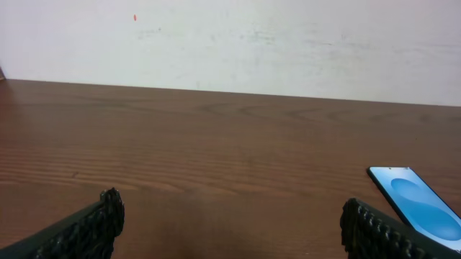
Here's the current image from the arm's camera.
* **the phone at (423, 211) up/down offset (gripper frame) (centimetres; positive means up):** -15.6
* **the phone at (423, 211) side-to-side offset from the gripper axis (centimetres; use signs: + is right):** 24.9
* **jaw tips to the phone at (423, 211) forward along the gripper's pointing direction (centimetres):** 15.3
